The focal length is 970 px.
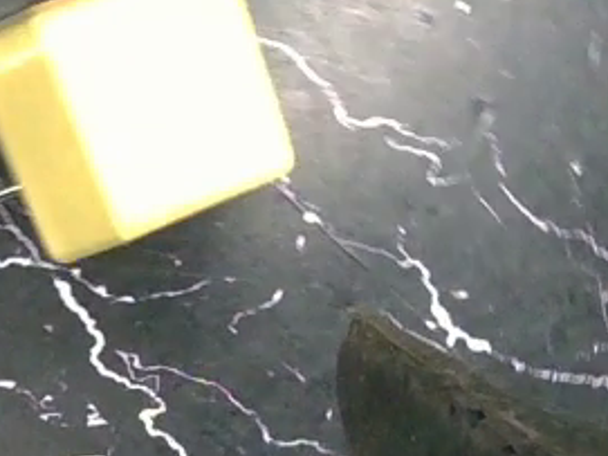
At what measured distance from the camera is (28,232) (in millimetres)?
185

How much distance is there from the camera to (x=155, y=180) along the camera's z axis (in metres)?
0.160

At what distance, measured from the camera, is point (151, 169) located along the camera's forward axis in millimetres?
159

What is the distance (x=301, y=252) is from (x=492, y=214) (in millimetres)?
39

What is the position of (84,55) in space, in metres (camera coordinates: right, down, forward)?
(-0.034, -0.027, 0.150)

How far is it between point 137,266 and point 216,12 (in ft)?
0.198

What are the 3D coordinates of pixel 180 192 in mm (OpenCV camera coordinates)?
(-21, -6, 162)

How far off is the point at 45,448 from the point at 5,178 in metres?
0.061

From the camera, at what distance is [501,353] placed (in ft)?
0.722

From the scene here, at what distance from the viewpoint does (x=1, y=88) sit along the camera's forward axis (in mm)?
149

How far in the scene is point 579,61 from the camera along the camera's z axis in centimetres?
20.2

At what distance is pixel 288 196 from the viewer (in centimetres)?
19.6

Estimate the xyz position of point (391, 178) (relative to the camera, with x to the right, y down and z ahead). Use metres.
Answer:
(0.016, -0.010, 0.200)

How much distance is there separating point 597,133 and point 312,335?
0.068 m

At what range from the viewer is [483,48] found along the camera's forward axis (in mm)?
196

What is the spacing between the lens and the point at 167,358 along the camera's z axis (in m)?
0.202

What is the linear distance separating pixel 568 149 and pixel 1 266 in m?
0.114

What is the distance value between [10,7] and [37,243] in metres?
0.046
